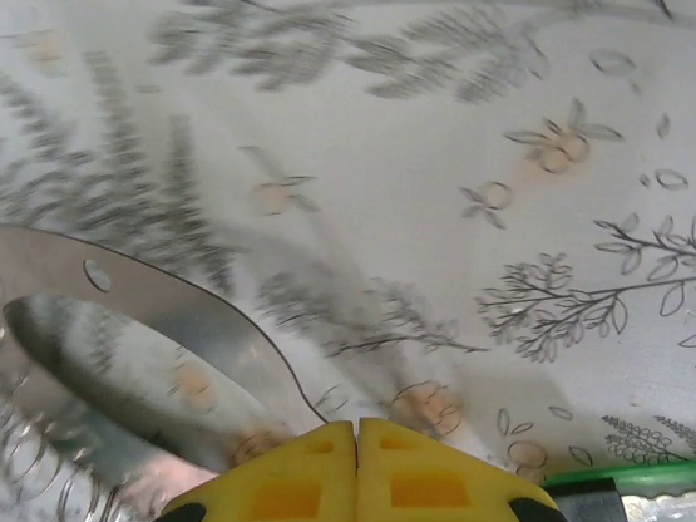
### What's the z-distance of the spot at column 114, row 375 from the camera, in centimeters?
Somewhere near 16.2 centimeters.

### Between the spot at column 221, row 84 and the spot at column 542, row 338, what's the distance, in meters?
It's about 0.092 meters.

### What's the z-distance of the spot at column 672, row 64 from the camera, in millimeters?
Close to 81 millimeters.

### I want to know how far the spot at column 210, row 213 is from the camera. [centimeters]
Close to 12.6 centimeters.

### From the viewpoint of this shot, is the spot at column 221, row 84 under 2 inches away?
Nope

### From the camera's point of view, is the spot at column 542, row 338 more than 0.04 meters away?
Yep

